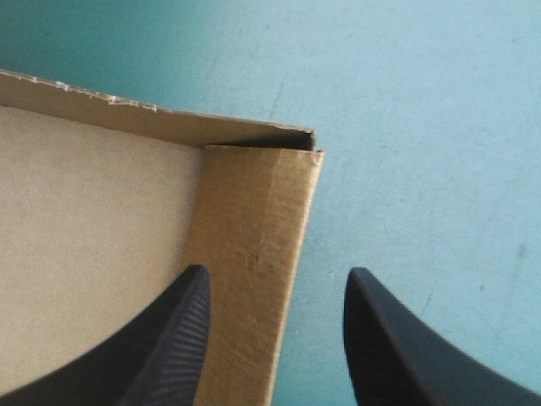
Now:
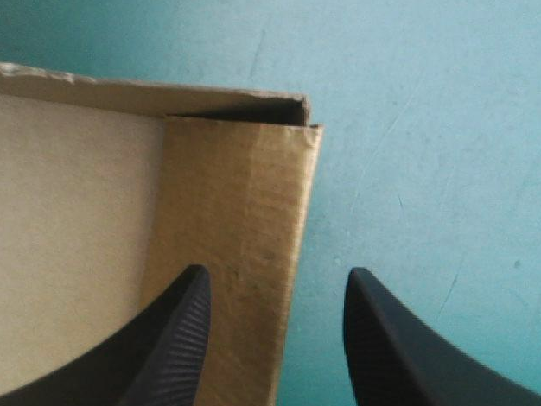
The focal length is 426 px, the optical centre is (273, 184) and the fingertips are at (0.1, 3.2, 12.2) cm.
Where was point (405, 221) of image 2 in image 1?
[389, 245]
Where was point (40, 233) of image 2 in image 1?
[92, 236]
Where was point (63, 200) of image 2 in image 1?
[113, 209]
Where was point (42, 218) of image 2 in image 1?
[95, 224]
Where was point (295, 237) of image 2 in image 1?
[301, 228]
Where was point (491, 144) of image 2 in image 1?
[461, 185]
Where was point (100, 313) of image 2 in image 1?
[134, 306]
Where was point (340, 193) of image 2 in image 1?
[336, 218]
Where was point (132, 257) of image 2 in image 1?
[164, 260]
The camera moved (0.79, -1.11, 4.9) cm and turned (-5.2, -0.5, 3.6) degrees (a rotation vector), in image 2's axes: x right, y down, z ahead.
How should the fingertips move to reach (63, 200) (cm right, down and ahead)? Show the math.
In image 1: (113, 209)
Lens distortion: small
With the camera's turn undone = (113, 209) rotated by (5.2, 0.5, -3.6) degrees = (118, 180)
Shift in x = 118 − 63 = 55 px
Pixels from centre = 118 − 273 = -155 px
Depth = (focal length × move right − pixels from centre × move ahead) / shift = (426 × 0.79 − (-155) × 4.9) / 55 = (336.54 − (-759.5)) / 55 = 1096.04 / 55 = 19.9 cm
Right of the camera ≈ -9.7 cm
Down from the camera ≈ 0.8 cm
Offset = (right, down, depth) − fingertips = (-9.7, 0.8, 19.9) − (0.1, 3.2, 12.2) = (-9.8, -2.4, 7.7) cm
If I closed now, would that point be between the fingertips? no
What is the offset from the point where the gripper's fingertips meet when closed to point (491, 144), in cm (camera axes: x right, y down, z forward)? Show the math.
In image 1: (461, 185)
Lens distortion: small
With the camera's turn undone = (461, 185) rotated by (5.2, 0.5, -3.6) degrees = (465, 134)
Shift in x = 465 − 491 = -26 px
Pixels from centre = 465 − 273 = 192 px
Depth = (focal length × move right − pixels from centre × move ahead) / shift = (426 × 0.79 − 192 × 4.9) / (-26) = (336.54 − 940.8) / (-26) = -604.26 / (-26) = 23.2 cm
Right of the camera = (x − centre x) × depth / focal length = (491 − 273) × 23.2 / 426 = 11.9 cm
Down from the camera = (y − centre y) × depth / focal length = (144 − 184) × 23.2 / 426 = -2.2 cm
Offset = (right, down, depth) − fingertips = (11.9, -2.2, 23.2) − (0.1, 3.2, 12.2) = (11.8, -5.4, 11.0) cm
If I closed now, would that point be between the fingertips? no
